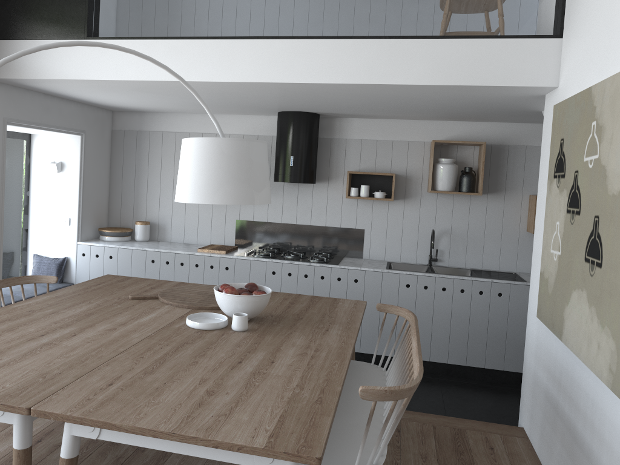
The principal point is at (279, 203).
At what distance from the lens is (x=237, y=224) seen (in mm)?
5647

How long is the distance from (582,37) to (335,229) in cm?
303

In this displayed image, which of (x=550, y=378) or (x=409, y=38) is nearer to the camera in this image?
(x=550, y=378)

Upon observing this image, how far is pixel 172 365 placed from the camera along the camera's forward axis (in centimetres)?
214

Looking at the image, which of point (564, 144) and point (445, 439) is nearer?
point (564, 144)

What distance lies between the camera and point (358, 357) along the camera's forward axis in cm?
485

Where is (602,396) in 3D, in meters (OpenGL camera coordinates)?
(1.35, -0.80, -2.22)

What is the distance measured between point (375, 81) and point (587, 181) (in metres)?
1.45

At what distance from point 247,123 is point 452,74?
106 inches

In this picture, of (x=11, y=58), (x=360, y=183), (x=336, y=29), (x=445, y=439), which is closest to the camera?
(x=11, y=58)

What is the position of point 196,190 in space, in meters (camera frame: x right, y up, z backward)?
(-0.36, 0.06, -2.32)

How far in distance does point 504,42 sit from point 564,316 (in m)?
1.65

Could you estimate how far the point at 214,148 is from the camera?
2311 millimetres

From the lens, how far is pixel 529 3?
129 inches

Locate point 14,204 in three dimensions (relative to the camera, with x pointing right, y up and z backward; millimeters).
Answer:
(-2654, -5, -5372)

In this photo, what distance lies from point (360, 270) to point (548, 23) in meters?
2.47

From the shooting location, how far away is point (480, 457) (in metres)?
3.04

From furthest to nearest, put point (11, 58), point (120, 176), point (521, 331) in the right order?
point (120, 176) → point (521, 331) → point (11, 58)

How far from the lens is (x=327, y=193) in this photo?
5.43 m

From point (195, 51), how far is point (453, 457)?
9.87 feet

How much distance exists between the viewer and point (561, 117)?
2873mm

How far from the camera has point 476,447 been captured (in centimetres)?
316

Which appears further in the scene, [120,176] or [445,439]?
[120,176]
